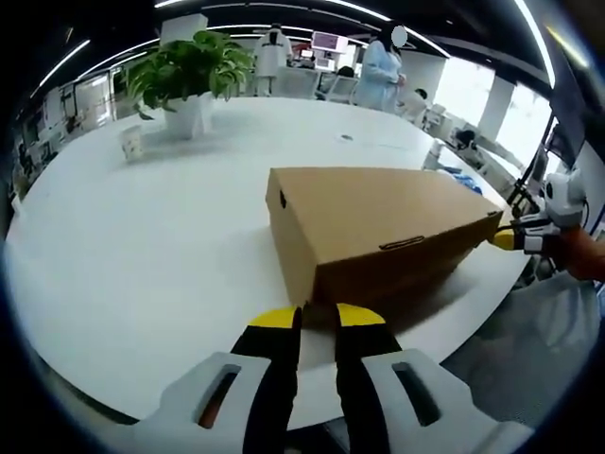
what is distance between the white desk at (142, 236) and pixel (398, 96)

2.080 m

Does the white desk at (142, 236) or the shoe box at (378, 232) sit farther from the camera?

the white desk

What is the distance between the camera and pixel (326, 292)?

0.126 m

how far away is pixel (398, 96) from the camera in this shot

1.526 m

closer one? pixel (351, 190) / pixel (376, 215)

pixel (376, 215)

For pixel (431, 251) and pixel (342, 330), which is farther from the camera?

pixel (431, 251)

